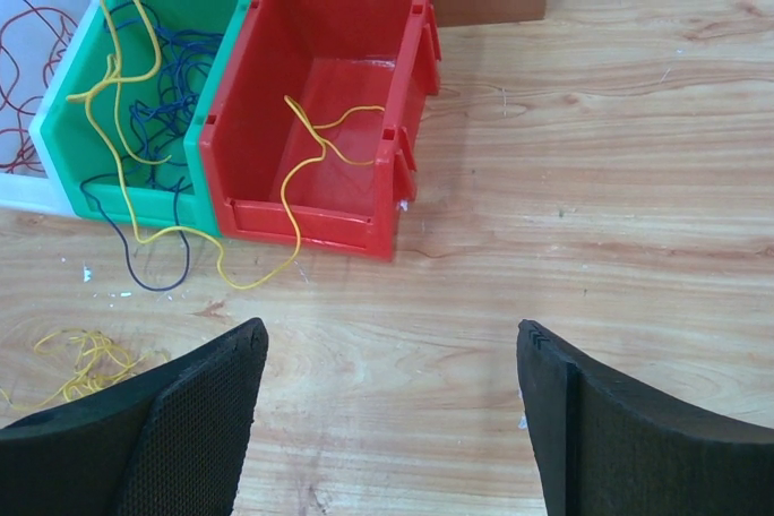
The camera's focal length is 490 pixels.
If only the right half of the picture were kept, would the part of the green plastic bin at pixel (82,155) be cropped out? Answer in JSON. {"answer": "yes"}
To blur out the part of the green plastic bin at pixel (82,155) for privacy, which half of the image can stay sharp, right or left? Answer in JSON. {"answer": "right"}
